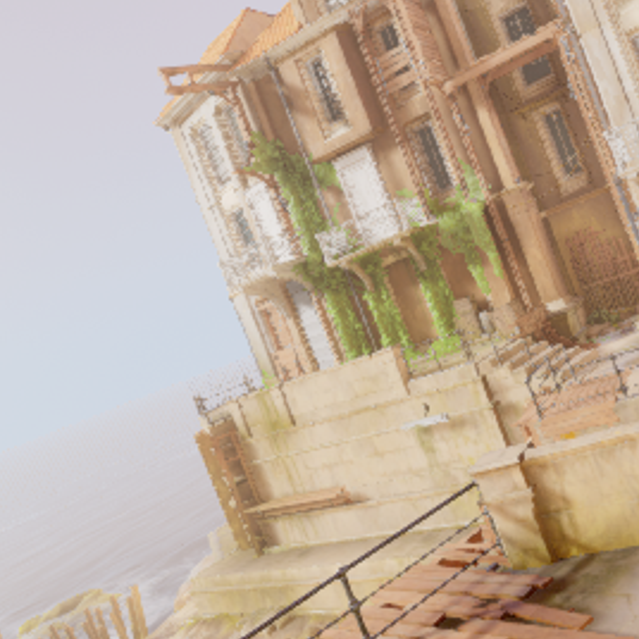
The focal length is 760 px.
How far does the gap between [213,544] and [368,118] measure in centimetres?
2007

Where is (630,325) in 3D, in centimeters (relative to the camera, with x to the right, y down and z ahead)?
(1051, 17, 2474)

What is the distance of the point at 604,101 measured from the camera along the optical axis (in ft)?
66.2

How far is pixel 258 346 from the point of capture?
34.3 metres

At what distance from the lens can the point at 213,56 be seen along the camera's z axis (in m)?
31.9

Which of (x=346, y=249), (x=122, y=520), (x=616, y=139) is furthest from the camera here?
(x=122, y=520)

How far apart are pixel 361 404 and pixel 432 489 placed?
3.53 meters

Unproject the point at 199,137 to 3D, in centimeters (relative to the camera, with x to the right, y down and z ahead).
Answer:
(-508, -801, 3392)

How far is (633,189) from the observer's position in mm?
20002

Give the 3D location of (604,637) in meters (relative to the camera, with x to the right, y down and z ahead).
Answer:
(2.30, 2.54, 5.93)

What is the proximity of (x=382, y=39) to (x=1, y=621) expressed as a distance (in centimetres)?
4635

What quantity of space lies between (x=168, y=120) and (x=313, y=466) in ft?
56.6

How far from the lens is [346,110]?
91.2 feet

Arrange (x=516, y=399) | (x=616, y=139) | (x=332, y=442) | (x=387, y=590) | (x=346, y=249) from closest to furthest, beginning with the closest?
(x=387, y=590)
(x=616, y=139)
(x=516, y=399)
(x=332, y=442)
(x=346, y=249)

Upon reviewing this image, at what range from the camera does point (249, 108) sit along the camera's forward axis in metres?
30.1

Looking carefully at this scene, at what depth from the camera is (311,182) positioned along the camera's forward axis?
29.7 m

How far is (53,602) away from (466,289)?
39.7 metres

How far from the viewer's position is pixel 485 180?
26.0 metres

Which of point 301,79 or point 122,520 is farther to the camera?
point 122,520

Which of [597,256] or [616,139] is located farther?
[597,256]

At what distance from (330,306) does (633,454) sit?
74.3 ft

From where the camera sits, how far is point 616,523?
7.52 m

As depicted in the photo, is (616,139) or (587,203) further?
(587,203)
